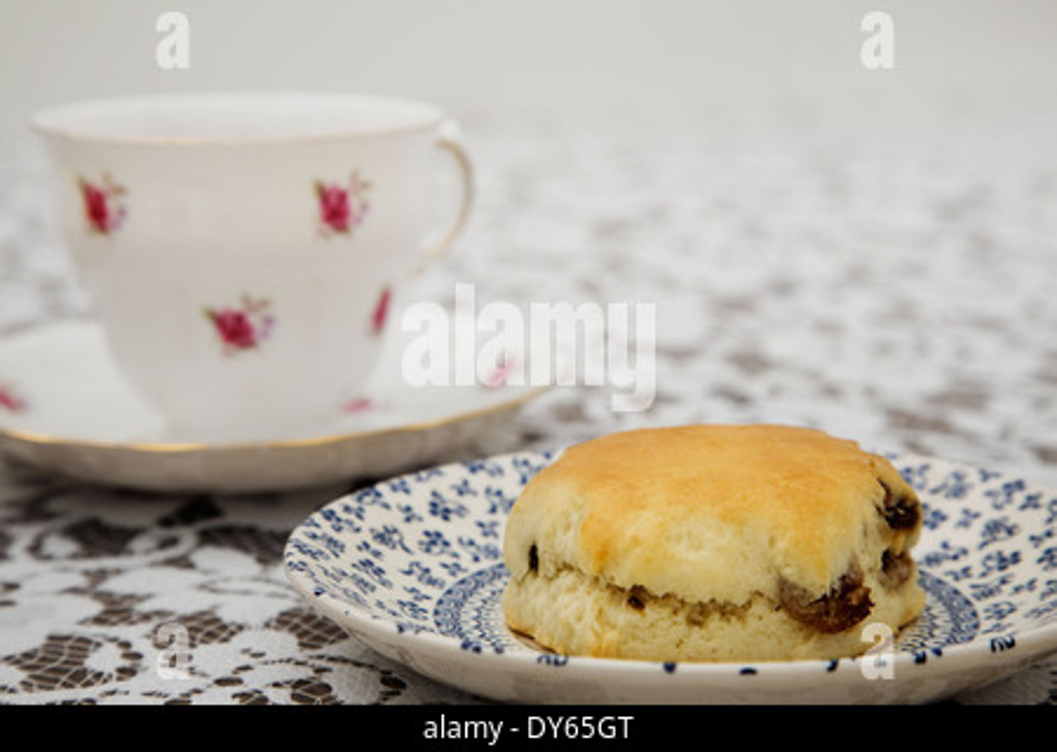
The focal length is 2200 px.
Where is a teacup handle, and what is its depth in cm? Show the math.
Location: (468, 191)
Endpoints: (442, 254), (454, 123)
Apparent size = sqrt((454 - 442)^2 + (254 - 123)^2) = 132 px
True size ≈ 3.0 cm
Distance from the camera = focal length * true size / apparent size = 2200 * 3.0 / 132 = 50.0 cm
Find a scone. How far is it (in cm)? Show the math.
Location: (715, 548)
Endpoints: (503, 553), (917, 539)
Apparent size = sqrt((917 - 503)^2 + (553 - 539)^2) = 414 px
True size ≈ 6.6 cm
Distance from the camera = focal length * true size / apparent size = 2200 * 6.6 / 414 = 35.1 cm
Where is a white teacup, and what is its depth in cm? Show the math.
Location: (245, 245)
Endpoints: (71, 254), (461, 222)
Apparent size = sqrt((461 - 71)^2 + (254 - 222)^2) = 391 px
True size ≈ 8.3 cm
Distance from the camera = focal length * true size / apparent size = 2200 * 8.3 / 391 = 46.7 cm
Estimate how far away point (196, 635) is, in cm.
38.6
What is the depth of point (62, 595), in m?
0.403
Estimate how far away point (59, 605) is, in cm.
39.9
